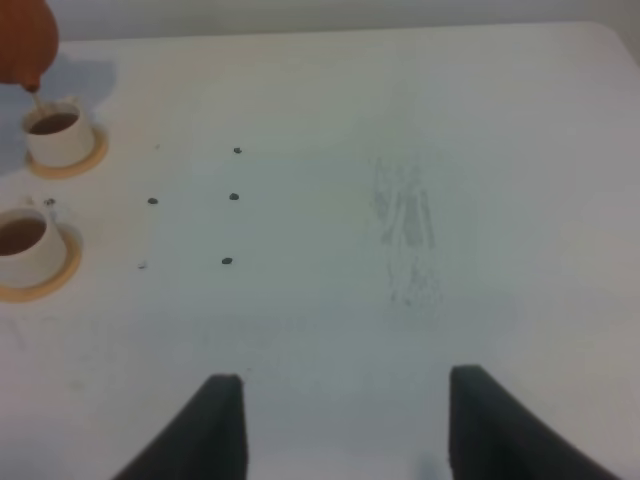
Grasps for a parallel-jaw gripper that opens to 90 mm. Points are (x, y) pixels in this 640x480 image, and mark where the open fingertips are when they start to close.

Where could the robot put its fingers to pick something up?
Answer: [[18, 157], [105, 129]]

